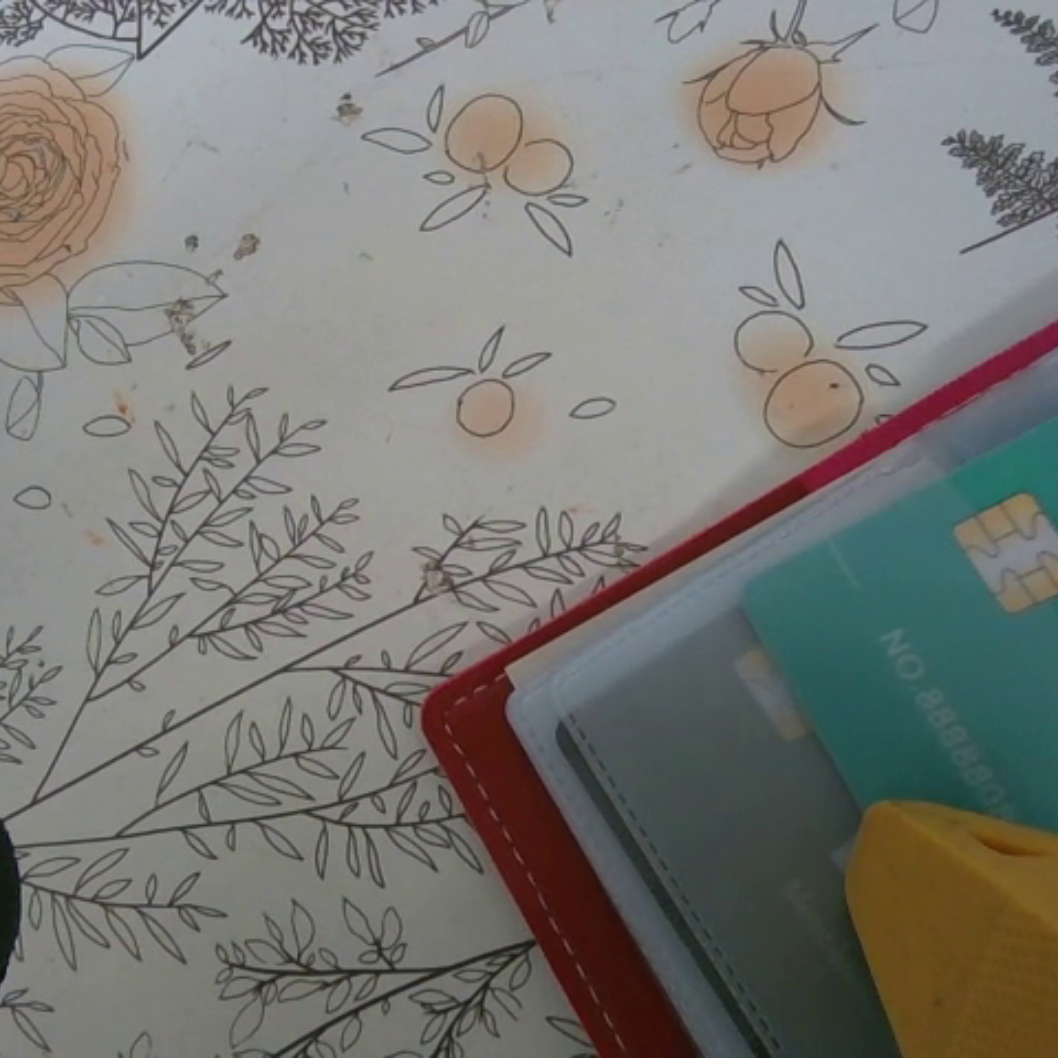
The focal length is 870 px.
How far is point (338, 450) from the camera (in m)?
0.124
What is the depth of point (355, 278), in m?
0.128
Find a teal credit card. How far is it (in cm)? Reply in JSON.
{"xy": [946, 638], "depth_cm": 9.4}
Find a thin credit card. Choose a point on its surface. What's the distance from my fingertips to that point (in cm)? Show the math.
Where the fingertips would meet: at (429, 852), depth ≈ 9.3 cm
Thin credit card: at (732, 814), depth ≈ 9.8 cm
Forward = object depth - fingertip depth = 9.8 - 9.3 = 0.5 cm
Right of the fingertips ≈ 3.5 cm
Down from the fingertips ≈ -0.2 cm
Total distance = √(forward² + right² + down²) = √(0.5² + 3.5² + (-0.2)²) = 3.5 cm
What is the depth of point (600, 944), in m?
0.107
